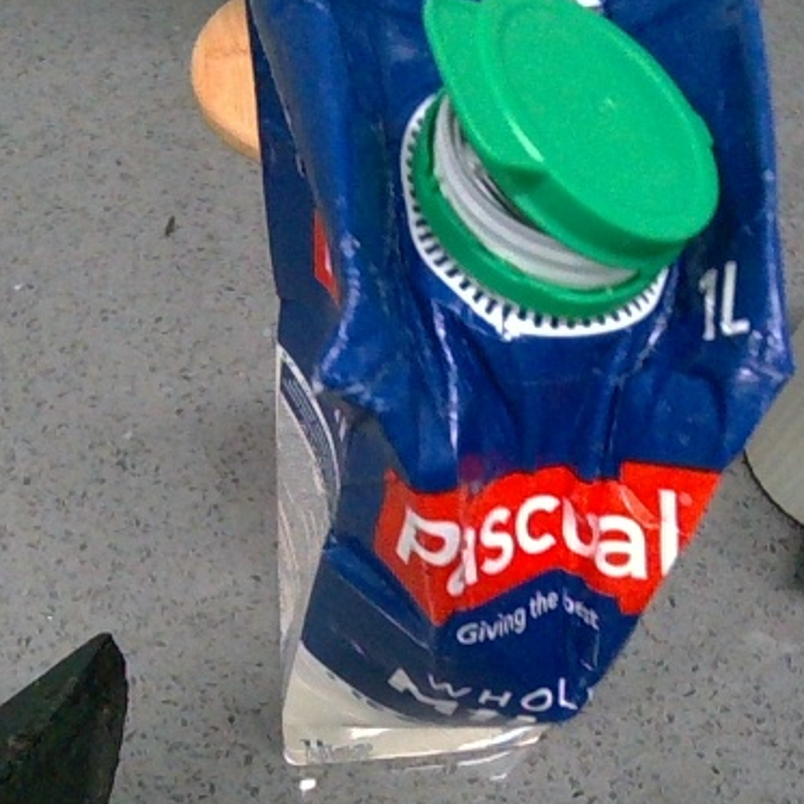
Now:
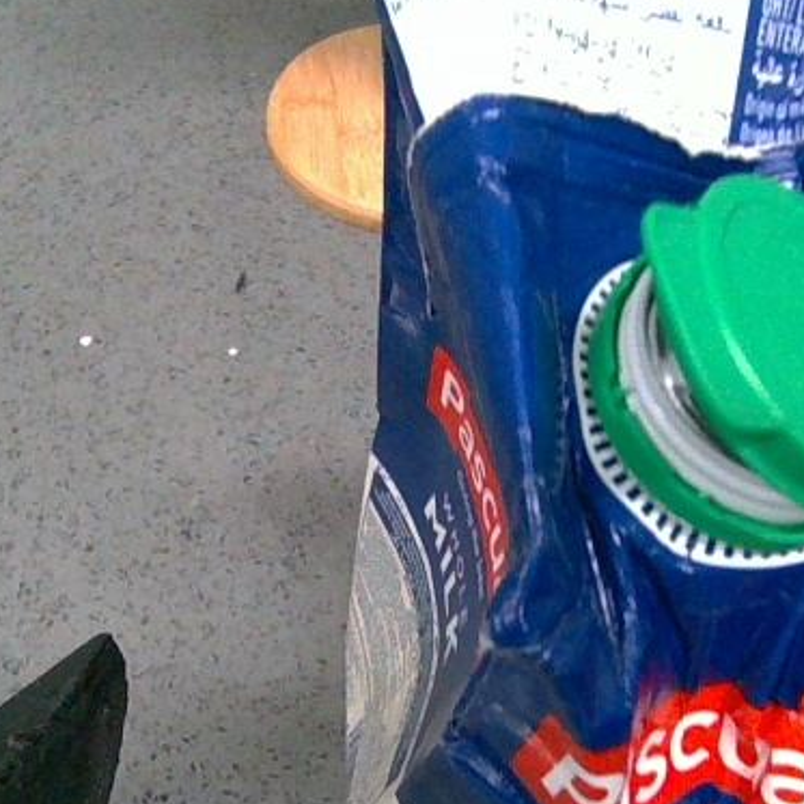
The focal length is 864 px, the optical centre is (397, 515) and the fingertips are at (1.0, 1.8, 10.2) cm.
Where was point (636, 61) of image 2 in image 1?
out of view
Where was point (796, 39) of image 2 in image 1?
out of view
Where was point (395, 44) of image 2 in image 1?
out of view
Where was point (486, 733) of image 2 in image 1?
[354, 527]
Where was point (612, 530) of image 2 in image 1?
[433, 303]
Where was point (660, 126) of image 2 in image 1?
out of view
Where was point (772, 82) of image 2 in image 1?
out of view
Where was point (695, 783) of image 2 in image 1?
[544, 568]
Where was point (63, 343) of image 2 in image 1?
out of view
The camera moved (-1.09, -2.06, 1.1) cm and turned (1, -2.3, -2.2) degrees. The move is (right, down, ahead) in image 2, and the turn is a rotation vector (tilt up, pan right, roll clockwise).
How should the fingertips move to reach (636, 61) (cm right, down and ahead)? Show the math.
In image 1: out of view, so can't triangulate
Estimated depth ≈ 8.3 cm
Right of the camera = (x - centre x) * depth / focal length = (636 - 397) * 8.3 / 864 = 2.3 cm
Down from the camera = (y - centre y) * depth / focal length = (61 - 515) * 8.3 / 864 = -4.4 cm
Offset = (right, down, depth) - fingertips = (2.3, -4.4, 8.3) - (1.0, 1.8, 10.2) = (1.3, -6.2, -1.9) cm
Would closing now pinch that exact spot? no
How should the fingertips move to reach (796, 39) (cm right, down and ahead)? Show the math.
In image 1: out of view, so can't triangulate
Estimated depth ≈ 8.5 cm
Right of the camera = (x - centre x) * depth / focal length = (796 - 397) * 8.5 / 864 = 3.9 cm
Down from the camera = (y - centre y) * depth / focal length = (39 - 515) * 8.5 / 864 = -4.7 cm
Offset = (right, down, depth) - fingertips = (3.9, -4.7, 8.5) - (1.0, 1.8, 10.2) = (2.9, -6.5, -1.7) cm
Would closing now pinch that exact spot? no
